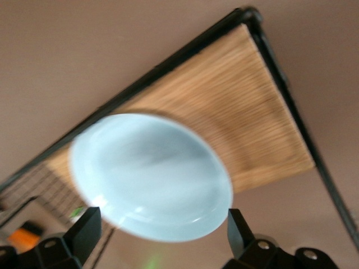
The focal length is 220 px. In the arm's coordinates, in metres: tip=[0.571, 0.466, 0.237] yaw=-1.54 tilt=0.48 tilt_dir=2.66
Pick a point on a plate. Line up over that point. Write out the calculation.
Plate: pixel (151, 176)
Where the gripper would land: (187, 156)
Error right in the picture ≈ -0.043 m
Error up in the picture ≈ -0.036 m
Picture right, in the arm's axes = (cos(yaw), sin(yaw)) = (cos(-1.54), sin(-1.54)) = (0.031, -1.000)
Picture up, in the arm's axes = (-sin(yaw), cos(yaw)) = (1.000, 0.031)
Move = error right × picture right + error up × picture up = -0.043 × (0.031, -1.000) + (-0.036) × (1.000, 0.031) = (-0.037, 0.042) m
New position = tip + move = (0.571, 0.466) + (-0.037, 0.042) = (0.534, 0.508) m
Distance to move = √((-0.037)² + 0.042²) = 0.056 m
Lined up before the move (within 0.02 m)? 0.056 ≥ 0.02, so no
